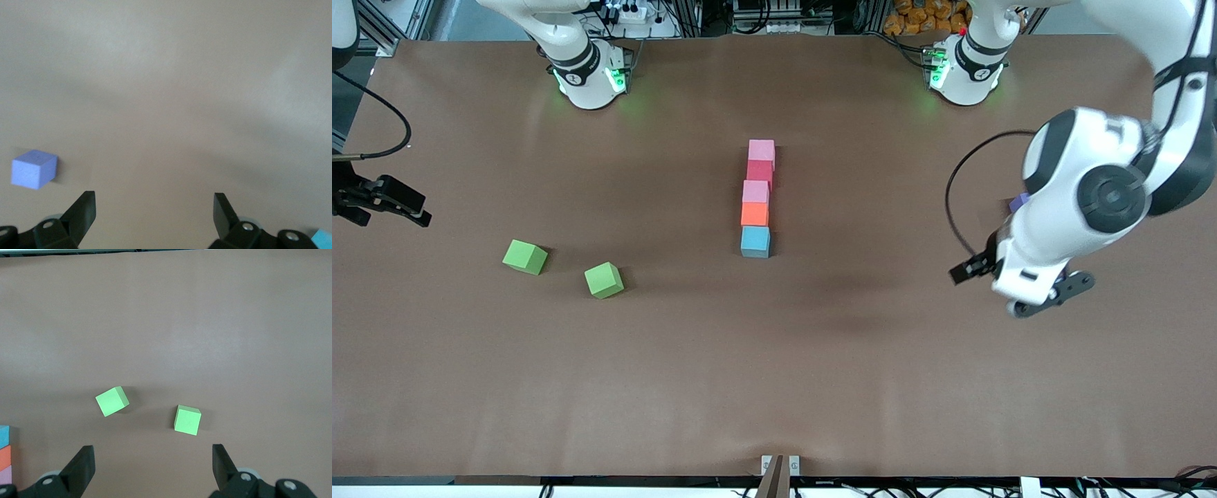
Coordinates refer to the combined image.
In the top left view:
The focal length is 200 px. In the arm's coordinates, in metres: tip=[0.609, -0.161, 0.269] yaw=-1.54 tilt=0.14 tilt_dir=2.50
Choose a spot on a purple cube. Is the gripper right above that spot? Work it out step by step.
Purple cube: pixel (34, 169)
Spot straight below the gripper: (174, 130)
Gap right in the picture ≈ -0.294 m
Gap up in the picture ≈ -0.074 m
Picture right, in the arm's axes = (cos(yaw), sin(yaw)) = (cos(-1.54), sin(-1.54)) = (0.031, -1.000)
Picture up, in the arm's axes = (-sin(yaw), cos(yaw)) = (1.000, 0.031)
Move = gap right · picture right + gap up · picture up = -0.294 · (0.031, -1.000) + (-0.074) · (1.000, 0.031) = (-0.083, 0.292) m
Goal = tip + move = (0.609, -0.161) + (-0.083, 0.292) = (0.526, 0.131) m
Length of the move = √((-0.083)² + 0.292²) = 0.304 m
Lined up (within 0.02 m)? 0.304 ≥ 0.02, so no
